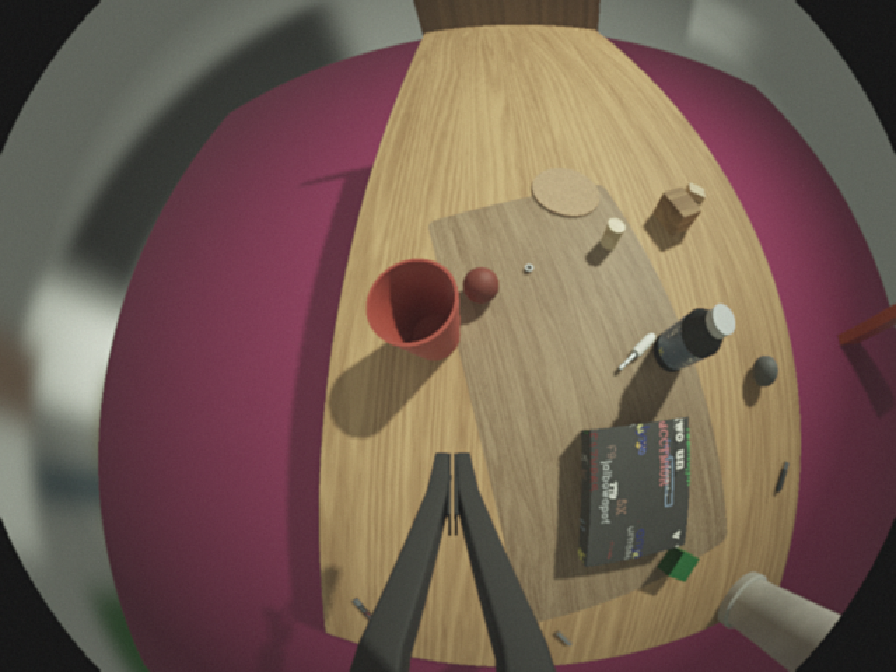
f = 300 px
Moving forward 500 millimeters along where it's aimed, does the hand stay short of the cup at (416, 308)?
no
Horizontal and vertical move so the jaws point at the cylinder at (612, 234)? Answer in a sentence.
The in-plane displacement between the gripper axis and the cylinder at (612, 234) amounts to 202 millimeters right and 120 millimeters up.
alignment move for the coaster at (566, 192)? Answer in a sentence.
The alignment correction needed for the coaster at (566, 192) in the end effector's frame is 170 millimeters right and 185 millimeters up.
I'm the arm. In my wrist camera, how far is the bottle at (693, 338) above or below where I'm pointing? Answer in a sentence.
In the gripper frame, the vertical correction needed to align with the bottle at (693, 338) is 23 millimeters up.
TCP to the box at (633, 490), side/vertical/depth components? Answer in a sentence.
I can touch the box at (633, 490) with my fingertips by moving 182 millimeters right, 126 millimeters down and 83 millimeters forward.
